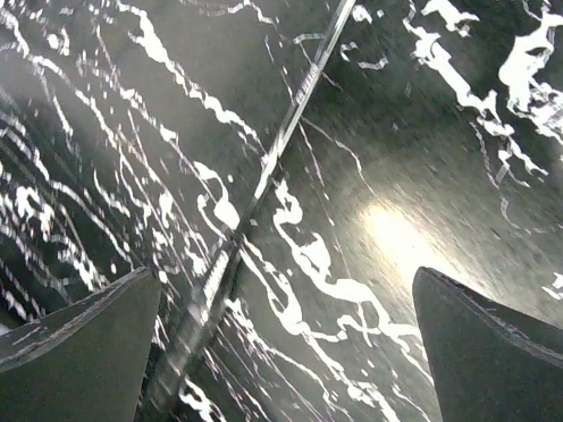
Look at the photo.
Taking depth into account, pixel (437,364) and pixel (392,95) are 13.0 cm apart.
Measured point to point, pixel (327,200) and pixel (115,67) are 15.8 cm apart.
Relative to the camera, pixel (178,16) sits at a depth of 24.9 cm.
